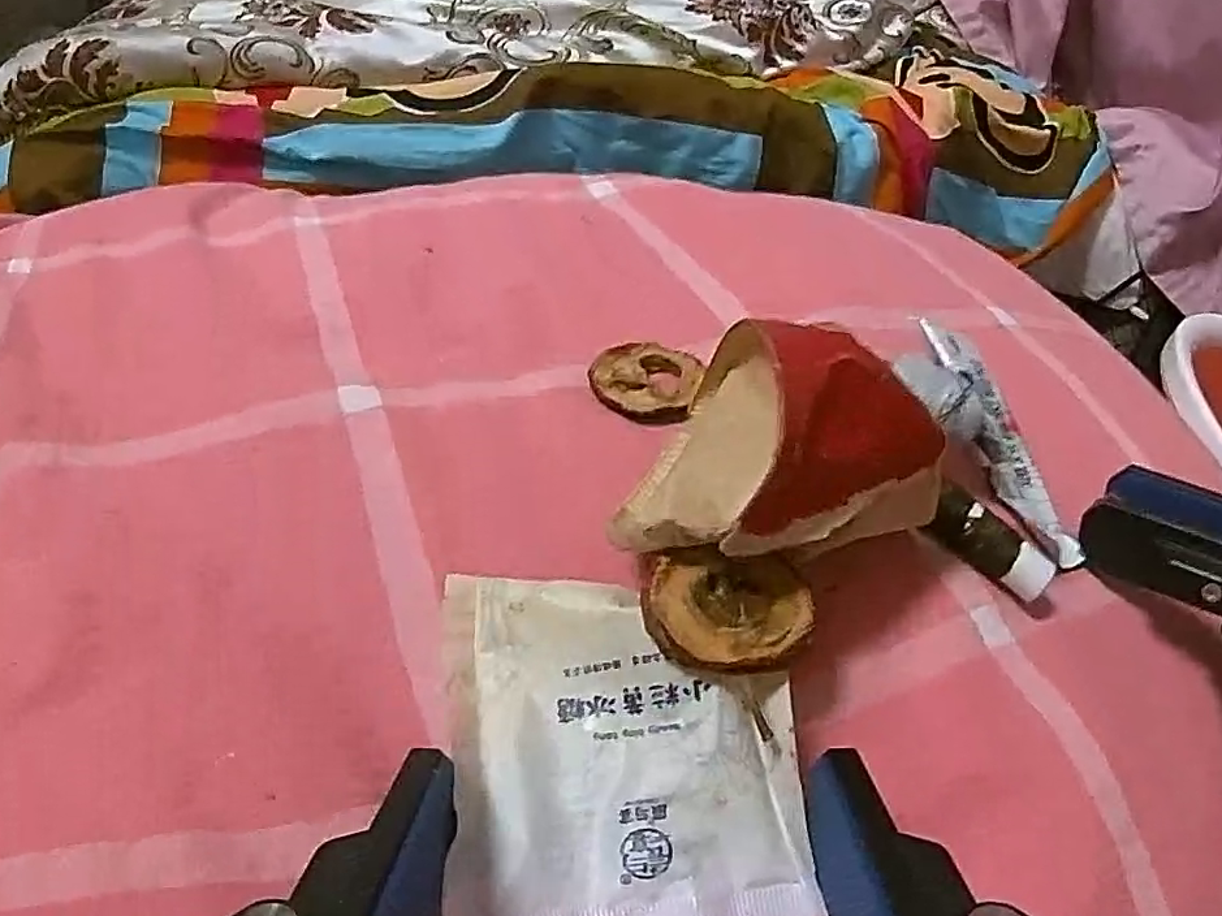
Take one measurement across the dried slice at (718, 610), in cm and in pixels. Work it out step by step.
Actual size ≈ 2.9 cm
Edge pixels: (642, 610), (814, 610)
Apparent size = 814 - 642 = 172 px
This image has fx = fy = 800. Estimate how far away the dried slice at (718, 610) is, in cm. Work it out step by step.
Distance = focal length · actual size / apparent size = 800 · 2.9 / 172 = 13.5 cm
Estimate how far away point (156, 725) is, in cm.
12.2
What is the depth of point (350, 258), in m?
0.222
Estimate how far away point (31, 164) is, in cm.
38.3
